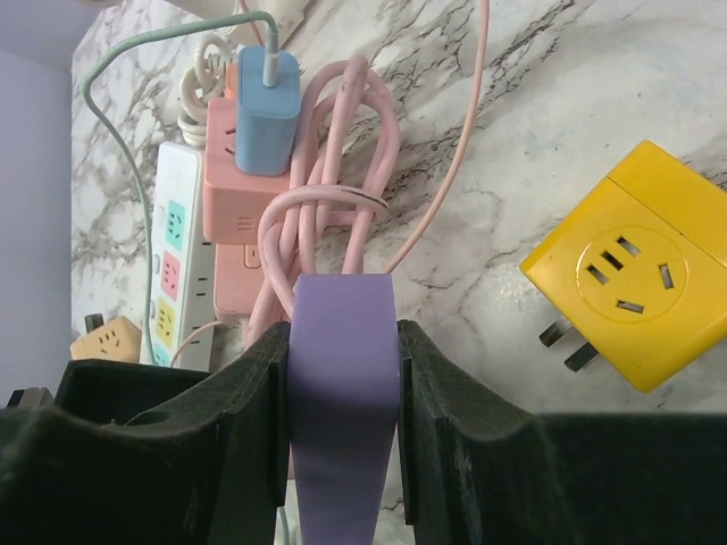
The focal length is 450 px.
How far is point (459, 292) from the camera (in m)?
0.25
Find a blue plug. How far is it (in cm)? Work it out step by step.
Location: (268, 110)
Opposite edges: (238, 110), (299, 112)
Size in the image = √((299 - 238)² + (112 - 110)²) = 61 px
Actual size ≈ 2.7 cm
Distance from the camera = focal length · actual size / size in the image = 450 · 2.7 / 61 = 19.9 cm
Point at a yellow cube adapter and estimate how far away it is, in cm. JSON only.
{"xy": [632, 267], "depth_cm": 14.0}
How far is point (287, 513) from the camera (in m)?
0.33
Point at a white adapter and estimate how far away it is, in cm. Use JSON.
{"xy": [183, 263], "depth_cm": 36.0}
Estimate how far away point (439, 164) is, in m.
0.26
